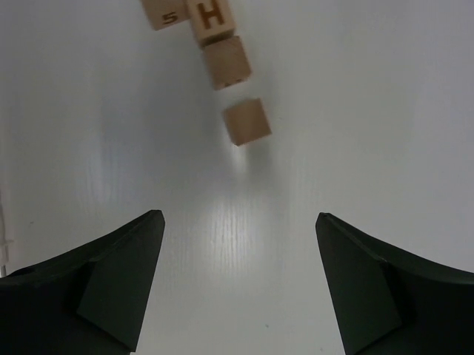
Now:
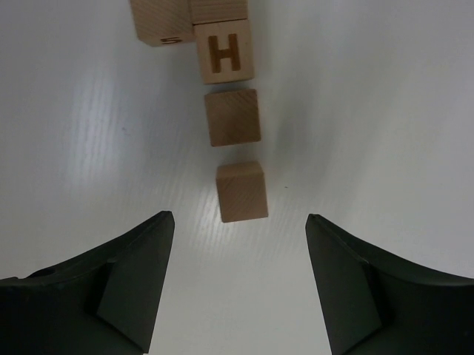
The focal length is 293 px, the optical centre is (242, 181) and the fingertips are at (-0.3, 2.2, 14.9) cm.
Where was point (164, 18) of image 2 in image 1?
out of view
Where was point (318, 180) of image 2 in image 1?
[304, 108]
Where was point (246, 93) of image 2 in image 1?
[232, 40]
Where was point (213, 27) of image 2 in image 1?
out of view
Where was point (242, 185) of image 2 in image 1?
[245, 111]
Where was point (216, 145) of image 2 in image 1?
[218, 89]
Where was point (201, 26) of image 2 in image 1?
out of view
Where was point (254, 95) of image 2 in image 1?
[239, 40]
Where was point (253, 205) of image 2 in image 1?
[257, 126]
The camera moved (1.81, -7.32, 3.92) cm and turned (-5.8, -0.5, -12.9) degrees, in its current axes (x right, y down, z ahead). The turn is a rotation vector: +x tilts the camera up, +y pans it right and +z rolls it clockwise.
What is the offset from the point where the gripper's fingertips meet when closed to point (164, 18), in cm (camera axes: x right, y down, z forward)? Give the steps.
Match in image 1: out of view, so can't triangulate
Estimated depth ≈ 14.8 cm
Right of the camera ≈ -4.0 cm
Down from the camera ≈ -8.4 cm
From the fingertips = (right, down, depth) − fingertips = (-4.0, -8.4, 14.8) − (-0.3, 2.2, 14.9) = (-3.7, -10.6, -0.1) cm
Between the fingers? no
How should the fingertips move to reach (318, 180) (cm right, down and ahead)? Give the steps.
Match in image 1: (304, 108)
Lens distortion: small
Corrected for the turn = (304, 108) rotated by (5.8, 0.5, 12.9) degrees = (327, 92)
Disparity in y = 92 − 180 = -88 px
Pixels from centre = 92 − 181 = -89 px
Depth = (focal length × move down − pixels from centre × move ahead) / disparity = (293 × (-7.32) − (-89) × 3.92) / (-88) = (-2144.76 − (-348.88)) / (-88) = -1795.88 / (-88) = 20.4 cm
Right of the camera = (x − centre x) × depth / focal length = (318 − 242) × 20.4 / 293 = 5.3 cm
Down from the camera = (y − centre y) × depth / focal length = (180 − 181) × 20.4 / 293 = -0.1 cm
From the fingertips = (right, down, depth) − fingertips = (5.3, -0.1, 20.4) − (-0.3, 2.2, 14.9) = (5.6, -2.3, 5.5) cm
Between the fingers? no
